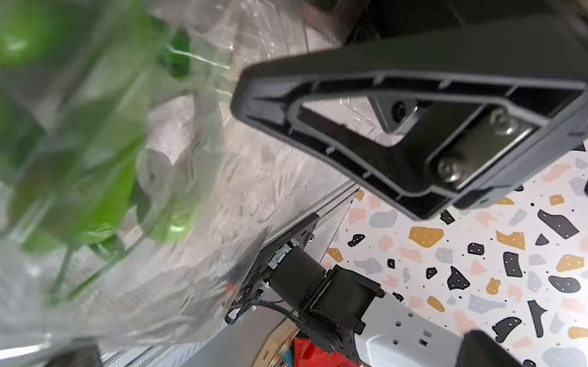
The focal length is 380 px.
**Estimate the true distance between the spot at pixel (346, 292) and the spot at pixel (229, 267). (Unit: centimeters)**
14.8

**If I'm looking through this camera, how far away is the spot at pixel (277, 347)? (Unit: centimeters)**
83.9

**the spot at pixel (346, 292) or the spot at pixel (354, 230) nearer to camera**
spot at pixel (346, 292)

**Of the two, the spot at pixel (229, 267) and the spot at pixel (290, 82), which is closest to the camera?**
spot at pixel (290, 82)

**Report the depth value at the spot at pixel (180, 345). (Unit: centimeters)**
42.2

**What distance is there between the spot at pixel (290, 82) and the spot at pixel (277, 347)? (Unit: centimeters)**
81.9

